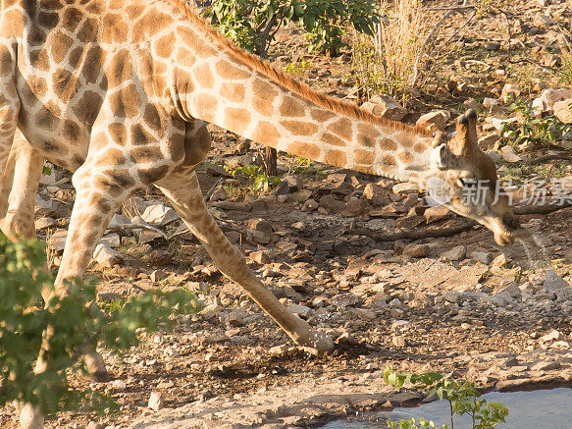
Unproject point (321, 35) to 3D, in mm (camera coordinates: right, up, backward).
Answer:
(331, 1671, -17084)

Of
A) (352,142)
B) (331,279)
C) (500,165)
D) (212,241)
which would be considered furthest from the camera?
(500,165)

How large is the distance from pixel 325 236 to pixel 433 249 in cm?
124

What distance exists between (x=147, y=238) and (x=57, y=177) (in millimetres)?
2756

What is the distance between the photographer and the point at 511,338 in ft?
40.0

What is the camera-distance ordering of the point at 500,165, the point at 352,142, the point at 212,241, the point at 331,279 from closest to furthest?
1. the point at 352,142
2. the point at 212,241
3. the point at 331,279
4. the point at 500,165

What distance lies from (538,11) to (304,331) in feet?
45.1

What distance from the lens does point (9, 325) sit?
529 cm

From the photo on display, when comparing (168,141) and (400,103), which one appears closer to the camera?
(168,141)

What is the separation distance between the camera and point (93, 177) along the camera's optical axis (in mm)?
10299

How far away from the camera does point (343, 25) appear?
18.4 metres

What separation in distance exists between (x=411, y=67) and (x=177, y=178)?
10146mm

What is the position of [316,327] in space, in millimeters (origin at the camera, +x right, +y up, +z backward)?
(209, -775, -12556)

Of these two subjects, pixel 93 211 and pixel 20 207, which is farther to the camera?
pixel 20 207

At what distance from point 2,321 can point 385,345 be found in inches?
273

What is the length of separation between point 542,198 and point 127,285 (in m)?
4.46

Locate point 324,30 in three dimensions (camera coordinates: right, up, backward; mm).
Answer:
(353, 1692, -16834)

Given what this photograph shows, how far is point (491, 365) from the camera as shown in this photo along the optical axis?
11117 millimetres

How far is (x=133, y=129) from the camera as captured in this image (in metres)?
10.4

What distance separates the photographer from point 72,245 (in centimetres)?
1025

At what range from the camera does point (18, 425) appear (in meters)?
9.90

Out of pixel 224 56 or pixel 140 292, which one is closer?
pixel 224 56

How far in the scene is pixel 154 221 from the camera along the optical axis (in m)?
16.0
